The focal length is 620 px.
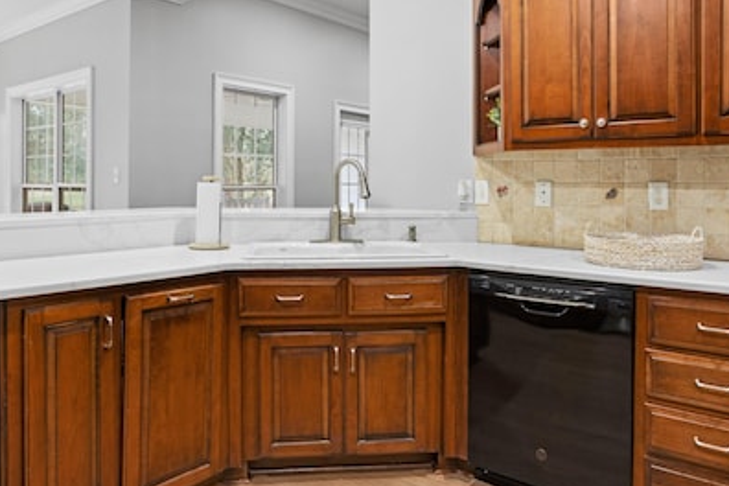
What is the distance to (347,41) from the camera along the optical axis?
5912 millimetres

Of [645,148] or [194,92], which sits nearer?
[645,148]

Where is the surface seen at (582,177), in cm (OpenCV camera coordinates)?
(98, -30, 284)

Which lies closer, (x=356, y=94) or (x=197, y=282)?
(x=197, y=282)

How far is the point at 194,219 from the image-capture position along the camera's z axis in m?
3.00

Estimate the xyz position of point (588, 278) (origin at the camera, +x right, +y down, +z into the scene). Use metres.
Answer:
(0.77, 0.12, 2.20)

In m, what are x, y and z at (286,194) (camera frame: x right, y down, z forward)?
(-0.69, -0.43, 5.39)

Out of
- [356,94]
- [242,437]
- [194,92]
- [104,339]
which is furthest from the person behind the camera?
[356,94]

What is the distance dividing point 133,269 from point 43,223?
23.4 inches

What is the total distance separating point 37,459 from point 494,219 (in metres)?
2.19

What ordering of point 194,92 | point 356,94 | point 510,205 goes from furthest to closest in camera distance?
point 356,94, point 194,92, point 510,205

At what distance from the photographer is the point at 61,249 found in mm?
2494

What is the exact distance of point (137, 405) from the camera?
2.10 meters

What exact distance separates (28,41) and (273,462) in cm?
497

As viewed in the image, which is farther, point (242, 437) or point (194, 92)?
point (194, 92)

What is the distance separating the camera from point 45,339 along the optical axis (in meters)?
1.84

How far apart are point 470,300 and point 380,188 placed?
1.29 metres

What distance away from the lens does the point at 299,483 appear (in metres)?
2.56

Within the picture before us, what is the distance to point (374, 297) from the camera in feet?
8.17

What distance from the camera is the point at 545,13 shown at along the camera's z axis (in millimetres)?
2514

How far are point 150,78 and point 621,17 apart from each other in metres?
3.35

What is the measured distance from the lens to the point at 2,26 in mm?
5840

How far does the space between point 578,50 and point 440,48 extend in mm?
983
